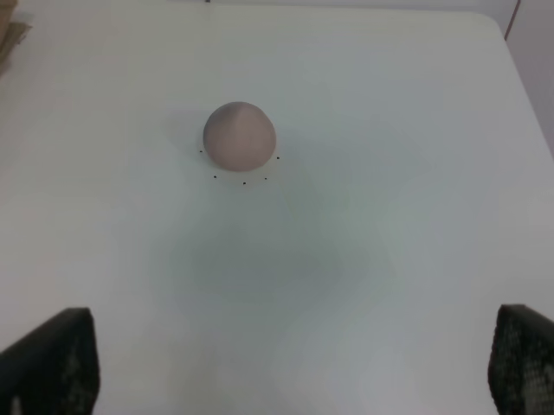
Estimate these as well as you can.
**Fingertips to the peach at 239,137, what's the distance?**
The peach at 239,137 lies roughly 14.3 inches from the fingertips.

